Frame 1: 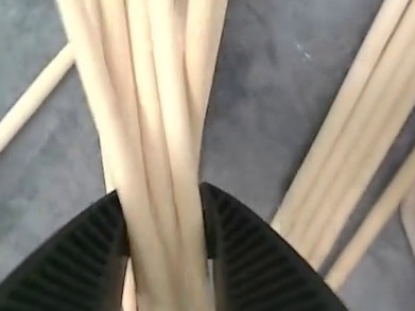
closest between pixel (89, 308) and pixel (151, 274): pixel (89, 308)
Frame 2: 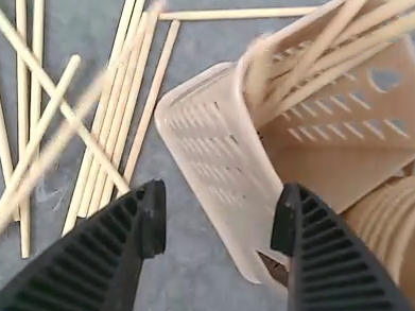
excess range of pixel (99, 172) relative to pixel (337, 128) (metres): 0.042
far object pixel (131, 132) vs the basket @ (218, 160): pixel (131, 132)
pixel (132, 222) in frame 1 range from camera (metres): 0.116
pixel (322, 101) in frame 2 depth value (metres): 0.258
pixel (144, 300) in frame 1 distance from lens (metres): 0.122
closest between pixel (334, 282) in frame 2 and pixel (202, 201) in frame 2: pixel (334, 282) in frame 2
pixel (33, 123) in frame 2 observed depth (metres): 0.291
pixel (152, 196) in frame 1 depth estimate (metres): 0.120
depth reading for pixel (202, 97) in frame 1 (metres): 0.123
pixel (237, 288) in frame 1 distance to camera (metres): 0.095
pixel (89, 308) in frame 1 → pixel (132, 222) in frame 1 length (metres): 0.030
